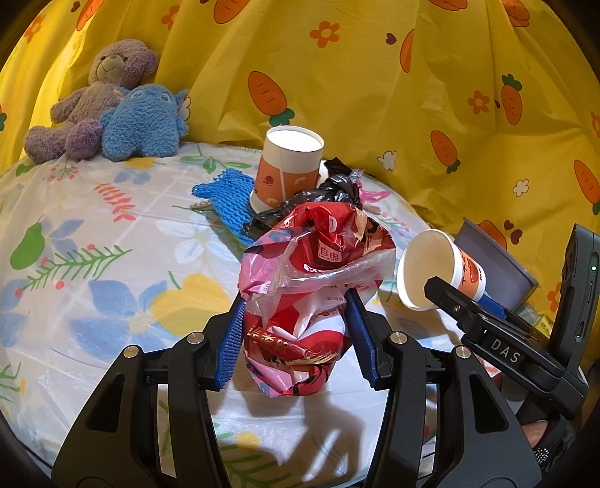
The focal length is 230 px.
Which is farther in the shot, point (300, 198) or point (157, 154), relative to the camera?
point (157, 154)

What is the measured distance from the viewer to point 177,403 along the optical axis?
4.3 centimetres

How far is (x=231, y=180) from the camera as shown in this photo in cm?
26.7

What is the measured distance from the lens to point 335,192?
0.705 ft

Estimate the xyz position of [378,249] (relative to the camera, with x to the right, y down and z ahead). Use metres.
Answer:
(0.036, 0.004, 0.098)

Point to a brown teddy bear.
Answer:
(93,97)

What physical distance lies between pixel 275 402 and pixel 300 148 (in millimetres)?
190

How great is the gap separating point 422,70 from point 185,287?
2.481 feet

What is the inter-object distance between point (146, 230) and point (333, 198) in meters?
0.20

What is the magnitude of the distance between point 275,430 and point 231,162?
0.43 meters

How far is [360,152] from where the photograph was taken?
1.757 ft

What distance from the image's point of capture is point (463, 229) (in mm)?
388

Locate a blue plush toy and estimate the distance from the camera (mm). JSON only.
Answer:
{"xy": [146, 120], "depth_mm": 319}

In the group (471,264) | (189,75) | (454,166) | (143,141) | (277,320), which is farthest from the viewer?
(454,166)

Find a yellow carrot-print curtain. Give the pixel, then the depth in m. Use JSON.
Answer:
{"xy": [375, 75], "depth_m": 0.397}

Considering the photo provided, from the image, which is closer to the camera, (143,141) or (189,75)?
(143,141)

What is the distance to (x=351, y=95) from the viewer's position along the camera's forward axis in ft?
1.46

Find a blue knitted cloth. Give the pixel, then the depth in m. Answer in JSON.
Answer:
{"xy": [229, 195], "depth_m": 0.239}

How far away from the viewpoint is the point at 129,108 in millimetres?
294

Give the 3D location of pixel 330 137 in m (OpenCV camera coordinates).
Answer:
(0.084, -0.256, 0.531)

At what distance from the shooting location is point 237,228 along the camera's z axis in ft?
0.69
